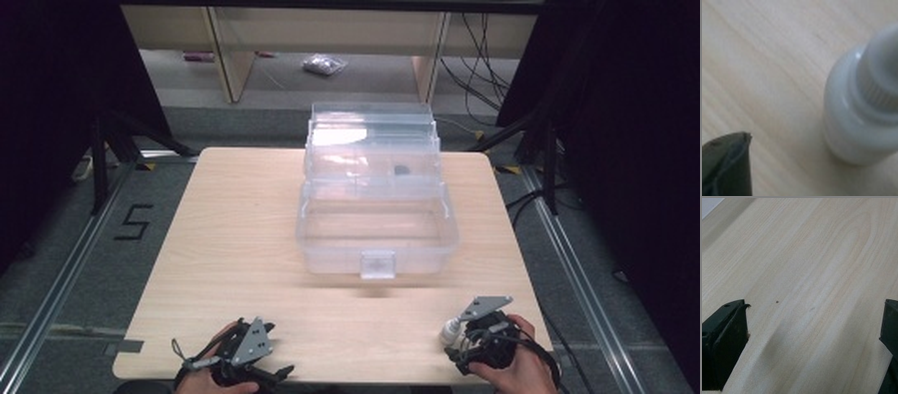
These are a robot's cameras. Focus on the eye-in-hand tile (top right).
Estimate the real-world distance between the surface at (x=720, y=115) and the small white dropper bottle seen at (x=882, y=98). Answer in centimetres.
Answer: Approximately 8.6cm.
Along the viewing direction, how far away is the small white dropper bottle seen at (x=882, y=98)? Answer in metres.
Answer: Approximately 0.073m.
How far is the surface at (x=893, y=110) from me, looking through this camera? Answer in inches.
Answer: Approximately 3.0in.
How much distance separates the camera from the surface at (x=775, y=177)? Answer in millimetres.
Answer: Approximately 137mm.
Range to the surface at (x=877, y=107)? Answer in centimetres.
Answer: Approximately 7.7cm.
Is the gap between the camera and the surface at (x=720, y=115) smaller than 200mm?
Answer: Yes.
